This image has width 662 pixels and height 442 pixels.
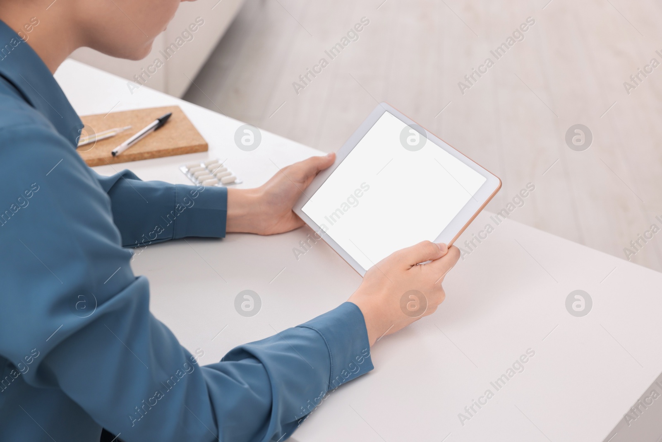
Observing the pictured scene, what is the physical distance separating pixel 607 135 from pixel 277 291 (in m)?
2.37

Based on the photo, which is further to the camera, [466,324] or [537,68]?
[537,68]

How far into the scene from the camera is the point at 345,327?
722 millimetres

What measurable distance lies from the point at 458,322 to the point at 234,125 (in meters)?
0.67

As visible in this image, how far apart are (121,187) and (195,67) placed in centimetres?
185

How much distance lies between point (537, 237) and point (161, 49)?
1.78 m

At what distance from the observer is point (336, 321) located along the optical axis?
2.38 feet

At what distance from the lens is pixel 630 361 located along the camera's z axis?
77cm

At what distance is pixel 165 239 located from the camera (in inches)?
37.1

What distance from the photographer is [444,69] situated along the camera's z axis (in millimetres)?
3137

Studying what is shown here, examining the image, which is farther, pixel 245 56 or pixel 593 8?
pixel 593 8

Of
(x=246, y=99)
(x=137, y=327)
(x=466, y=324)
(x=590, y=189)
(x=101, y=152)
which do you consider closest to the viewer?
(x=137, y=327)

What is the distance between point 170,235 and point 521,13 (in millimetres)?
3629

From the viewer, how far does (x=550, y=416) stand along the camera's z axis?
683 millimetres

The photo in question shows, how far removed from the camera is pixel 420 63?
10.5ft

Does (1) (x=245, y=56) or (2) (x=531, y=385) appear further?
(1) (x=245, y=56)

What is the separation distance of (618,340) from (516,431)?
0.80ft

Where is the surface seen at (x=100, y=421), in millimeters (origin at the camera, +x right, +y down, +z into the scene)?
(-218, 190, 532)

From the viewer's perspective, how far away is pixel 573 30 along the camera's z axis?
370 centimetres

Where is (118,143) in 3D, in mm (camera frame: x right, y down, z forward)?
(-423, -154, 1124)

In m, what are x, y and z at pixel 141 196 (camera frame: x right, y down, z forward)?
(-0.32, -0.04, 0.94)

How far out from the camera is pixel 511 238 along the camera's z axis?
3.28 feet

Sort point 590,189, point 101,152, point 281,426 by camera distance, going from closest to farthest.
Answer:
point 281,426, point 101,152, point 590,189
